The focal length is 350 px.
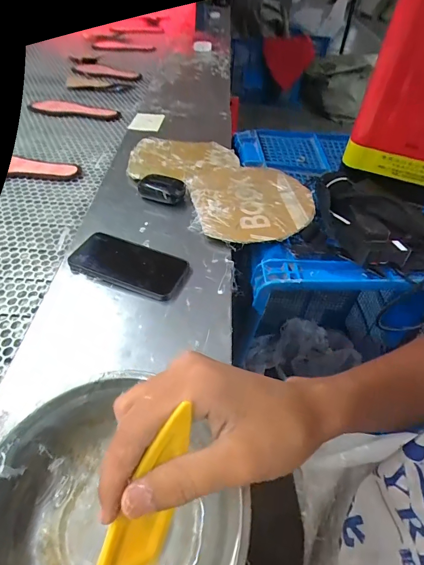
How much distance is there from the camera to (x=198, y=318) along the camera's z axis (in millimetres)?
439

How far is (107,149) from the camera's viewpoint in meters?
0.778

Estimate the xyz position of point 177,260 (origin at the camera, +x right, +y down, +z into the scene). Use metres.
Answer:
(-0.049, -0.031, 0.498)

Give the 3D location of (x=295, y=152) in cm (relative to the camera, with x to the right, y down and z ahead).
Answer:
(18.7, -28.9, 77.3)

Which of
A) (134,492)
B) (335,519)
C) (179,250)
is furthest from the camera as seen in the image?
(179,250)

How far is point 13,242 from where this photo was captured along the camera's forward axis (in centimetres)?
55.8

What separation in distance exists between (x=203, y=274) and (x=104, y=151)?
46.1 centimetres

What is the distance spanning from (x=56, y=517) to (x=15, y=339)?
222 mm

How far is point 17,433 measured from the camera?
11.15 inches

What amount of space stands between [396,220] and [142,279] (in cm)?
42.5

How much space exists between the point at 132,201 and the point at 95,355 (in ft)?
1.024

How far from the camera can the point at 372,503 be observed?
295 millimetres

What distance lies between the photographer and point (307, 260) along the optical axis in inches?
20.34

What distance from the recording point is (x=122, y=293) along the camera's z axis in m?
0.459

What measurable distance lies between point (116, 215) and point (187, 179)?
0.517ft

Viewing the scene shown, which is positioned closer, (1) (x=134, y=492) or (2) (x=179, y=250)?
(1) (x=134, y=492)

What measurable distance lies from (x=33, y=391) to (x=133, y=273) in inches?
7.24

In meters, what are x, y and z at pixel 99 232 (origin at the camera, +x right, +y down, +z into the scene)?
(-0.174, -0.077, 0.535)

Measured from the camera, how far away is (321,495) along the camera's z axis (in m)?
0.387

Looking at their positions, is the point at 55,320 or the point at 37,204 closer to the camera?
the point at 55,320

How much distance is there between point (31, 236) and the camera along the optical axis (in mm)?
571

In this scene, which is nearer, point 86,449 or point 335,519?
point 86,449

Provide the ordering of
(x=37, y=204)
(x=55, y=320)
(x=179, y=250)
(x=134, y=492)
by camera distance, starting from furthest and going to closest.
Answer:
1. (x=37, y=204)
2. (x=179, y=250)
3. (x=55, y=320)
4. (x=134, y=492)
